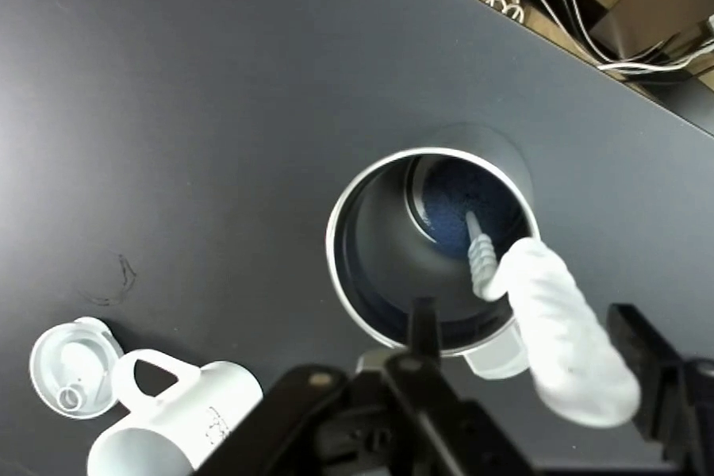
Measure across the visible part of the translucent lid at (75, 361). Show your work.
Actual size ≈ 9.2 cm
Endpoints: (68, 415), (81, 317)
Size in pixels = sqrt((81 - 68)^2 + (415 - 317)^2) = 99 px
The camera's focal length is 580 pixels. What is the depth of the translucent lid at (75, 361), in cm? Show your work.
Depth = focal length * actual size / size in pixels = 580 * 9.2 / 99 = 53.9 cm
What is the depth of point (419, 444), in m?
0.101
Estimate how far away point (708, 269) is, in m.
0.436
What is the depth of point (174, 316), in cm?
50.8
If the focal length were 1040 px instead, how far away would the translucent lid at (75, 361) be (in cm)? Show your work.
Depth = focal length * actual size / size in pixels = 1040 * 9.2 / 99 = 96.6 cm
